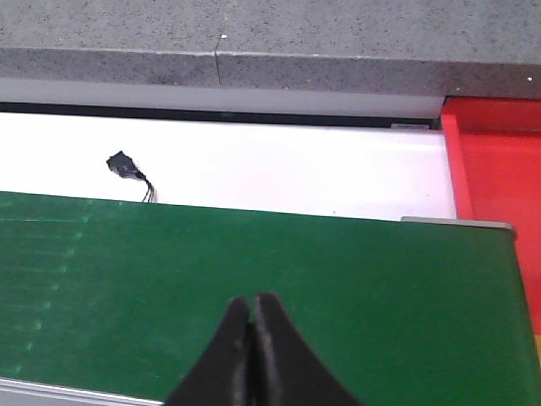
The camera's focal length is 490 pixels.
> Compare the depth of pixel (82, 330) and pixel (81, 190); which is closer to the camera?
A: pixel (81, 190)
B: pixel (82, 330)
B
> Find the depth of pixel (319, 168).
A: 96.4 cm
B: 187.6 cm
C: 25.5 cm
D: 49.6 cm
D
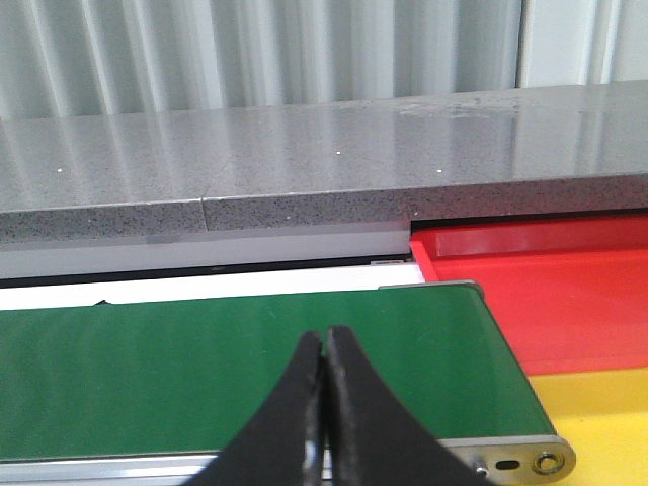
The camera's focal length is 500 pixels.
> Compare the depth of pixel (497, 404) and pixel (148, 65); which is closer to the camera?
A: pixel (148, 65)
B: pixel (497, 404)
B
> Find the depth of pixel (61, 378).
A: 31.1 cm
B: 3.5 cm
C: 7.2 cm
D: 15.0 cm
A
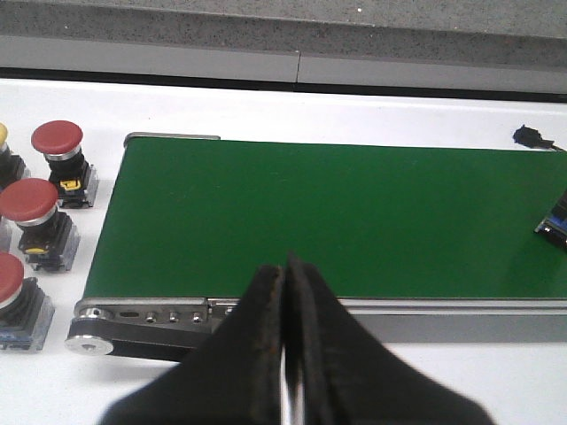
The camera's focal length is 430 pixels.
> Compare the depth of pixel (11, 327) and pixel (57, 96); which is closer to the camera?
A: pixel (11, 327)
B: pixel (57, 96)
A
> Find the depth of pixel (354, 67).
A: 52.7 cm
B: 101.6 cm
A
